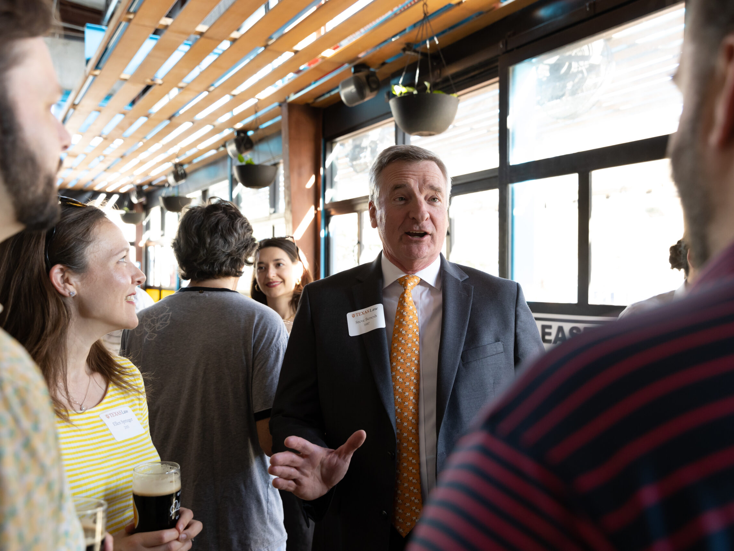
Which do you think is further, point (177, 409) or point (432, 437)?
point (177, 409)

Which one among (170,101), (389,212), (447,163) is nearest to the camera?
(389,212)

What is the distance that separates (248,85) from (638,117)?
4.24 meters

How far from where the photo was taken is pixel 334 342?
1.86 m

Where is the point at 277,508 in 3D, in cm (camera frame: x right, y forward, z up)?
(-35, 213, -91)

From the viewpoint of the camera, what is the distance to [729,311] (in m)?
0.39

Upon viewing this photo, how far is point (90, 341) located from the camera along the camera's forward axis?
5.49 feet

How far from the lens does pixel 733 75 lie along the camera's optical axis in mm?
449

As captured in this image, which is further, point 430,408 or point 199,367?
point 199,367

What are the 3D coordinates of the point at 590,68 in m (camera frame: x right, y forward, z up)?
(1.65, 3.96, 1.52)

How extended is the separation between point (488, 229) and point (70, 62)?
6963 millimetres

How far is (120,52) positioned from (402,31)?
2.89 m

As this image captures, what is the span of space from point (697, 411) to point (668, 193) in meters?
3.63

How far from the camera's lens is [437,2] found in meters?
4.15

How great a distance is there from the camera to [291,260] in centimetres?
375

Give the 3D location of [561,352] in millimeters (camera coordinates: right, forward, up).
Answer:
(156, 432, -62)

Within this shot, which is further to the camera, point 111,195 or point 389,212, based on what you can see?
point 111,195

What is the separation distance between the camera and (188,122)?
309 inches

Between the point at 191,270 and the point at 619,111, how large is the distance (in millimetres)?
3125

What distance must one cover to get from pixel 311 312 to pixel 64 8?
9140mm

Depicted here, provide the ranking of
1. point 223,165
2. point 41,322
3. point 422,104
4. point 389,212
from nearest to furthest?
point 41,322 < point 389,212 < point 422,104 < point 223,165

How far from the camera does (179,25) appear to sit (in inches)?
189

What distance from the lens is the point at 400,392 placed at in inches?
68.7
